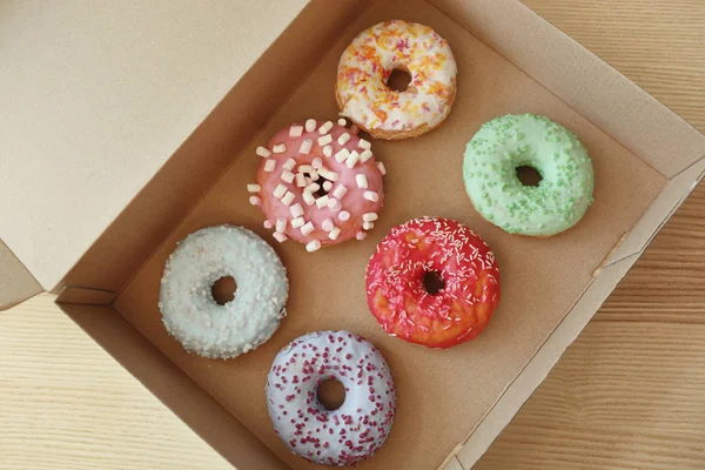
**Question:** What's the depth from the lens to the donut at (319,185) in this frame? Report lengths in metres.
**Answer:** 0.623 m

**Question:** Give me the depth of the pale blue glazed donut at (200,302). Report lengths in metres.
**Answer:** 0.613 m

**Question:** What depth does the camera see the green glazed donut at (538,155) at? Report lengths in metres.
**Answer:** 0.607 m

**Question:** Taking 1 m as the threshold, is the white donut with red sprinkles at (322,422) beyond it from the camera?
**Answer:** no

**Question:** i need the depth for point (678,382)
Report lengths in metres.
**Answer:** 0.611 m

